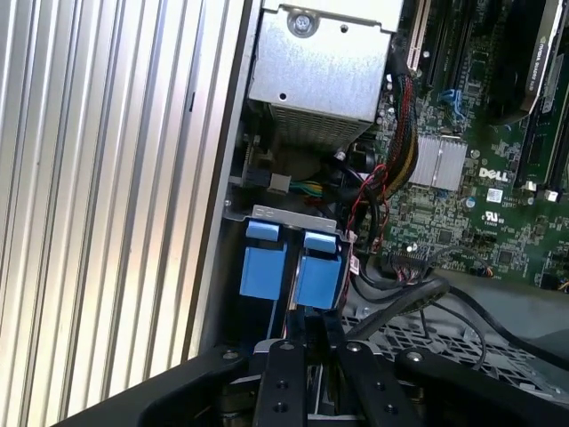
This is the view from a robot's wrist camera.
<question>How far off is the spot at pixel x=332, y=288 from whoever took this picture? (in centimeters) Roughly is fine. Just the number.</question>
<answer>19</answer>
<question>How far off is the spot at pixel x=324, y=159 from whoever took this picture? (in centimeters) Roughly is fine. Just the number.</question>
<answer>30</answer>
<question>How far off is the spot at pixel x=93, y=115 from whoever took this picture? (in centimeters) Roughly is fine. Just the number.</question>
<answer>34</answer>
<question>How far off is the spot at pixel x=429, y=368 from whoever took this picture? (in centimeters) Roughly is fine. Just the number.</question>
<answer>10</answer>
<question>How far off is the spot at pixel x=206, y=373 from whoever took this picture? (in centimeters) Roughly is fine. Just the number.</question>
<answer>10</answer>
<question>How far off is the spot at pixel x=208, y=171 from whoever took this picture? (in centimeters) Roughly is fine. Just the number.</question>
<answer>34</answer>
